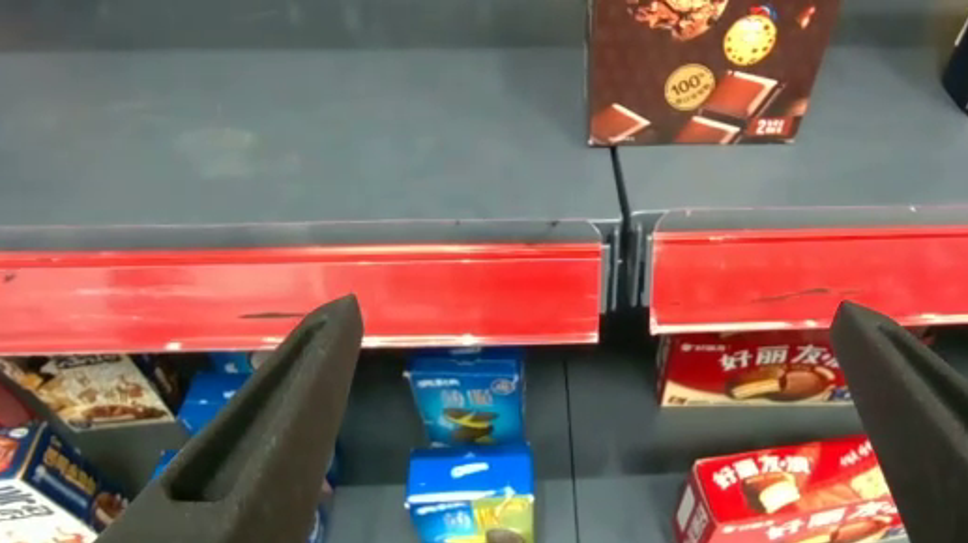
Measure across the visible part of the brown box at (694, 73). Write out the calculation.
True span ≈ 9.0 cm
Edge pixels: (588, 73), (815, 73)
Apparent span = 815 − 588 = 227 px
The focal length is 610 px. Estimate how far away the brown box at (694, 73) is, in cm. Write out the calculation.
Depth = focal length × true span / apparent span = 610 × 9.0 / 227 = 24.2 cm
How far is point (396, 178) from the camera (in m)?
0.249
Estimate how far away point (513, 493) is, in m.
0.456
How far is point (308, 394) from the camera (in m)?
0.094
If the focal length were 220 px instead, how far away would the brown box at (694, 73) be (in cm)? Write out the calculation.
Depth = focal length × true span / apparent span = 220 × 9.0 / 227 = 8.7 cm
